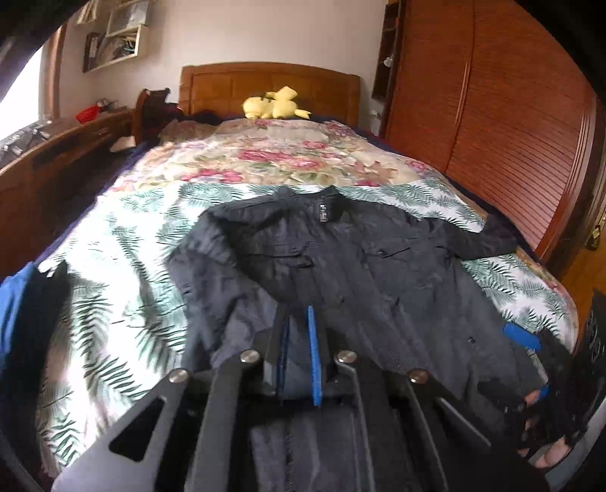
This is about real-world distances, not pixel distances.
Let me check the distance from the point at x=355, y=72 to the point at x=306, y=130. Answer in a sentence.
I'd say 93 centimeters.
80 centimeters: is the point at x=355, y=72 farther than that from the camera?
Yep.
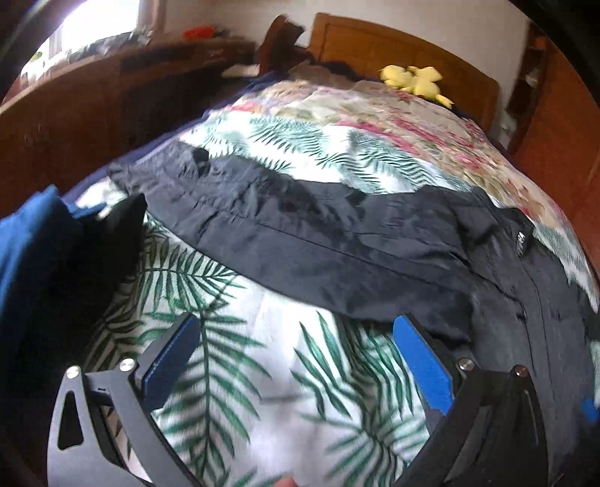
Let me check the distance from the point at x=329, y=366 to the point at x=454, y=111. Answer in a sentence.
I'd say 167 centimeters.
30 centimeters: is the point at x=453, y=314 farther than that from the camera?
Nope.
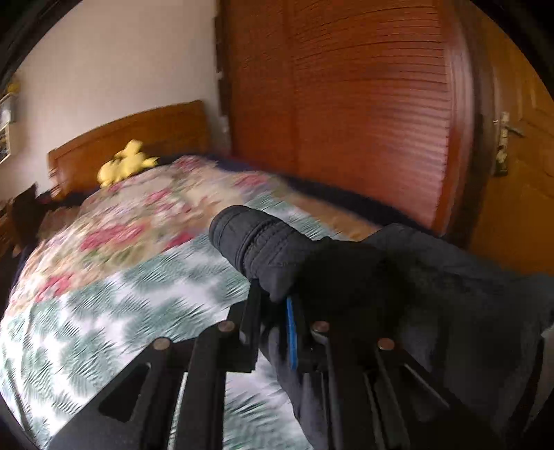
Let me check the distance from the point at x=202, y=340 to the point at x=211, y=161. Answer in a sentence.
I'd say 147 centimeters.
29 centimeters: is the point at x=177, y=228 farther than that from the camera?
Yep.
